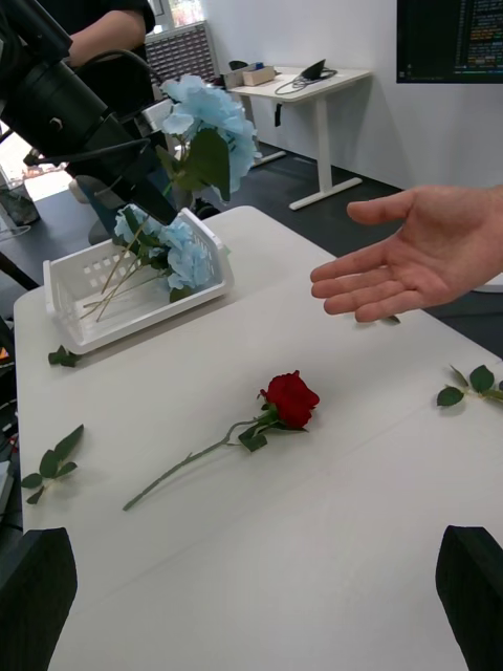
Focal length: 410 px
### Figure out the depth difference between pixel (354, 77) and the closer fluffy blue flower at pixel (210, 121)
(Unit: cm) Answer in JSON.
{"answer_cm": 197.4}

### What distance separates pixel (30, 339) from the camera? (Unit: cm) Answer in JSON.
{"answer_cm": 94.1}

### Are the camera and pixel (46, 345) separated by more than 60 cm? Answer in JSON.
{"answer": true}

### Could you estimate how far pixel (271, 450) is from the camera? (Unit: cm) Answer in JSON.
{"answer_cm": 58.4}

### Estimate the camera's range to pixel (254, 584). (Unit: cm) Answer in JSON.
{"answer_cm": 45.6}

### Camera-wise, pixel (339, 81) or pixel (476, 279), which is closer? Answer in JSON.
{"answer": "pixel (476, 279)"}

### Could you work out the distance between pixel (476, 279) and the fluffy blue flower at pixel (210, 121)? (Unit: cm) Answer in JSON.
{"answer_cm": 32.5}

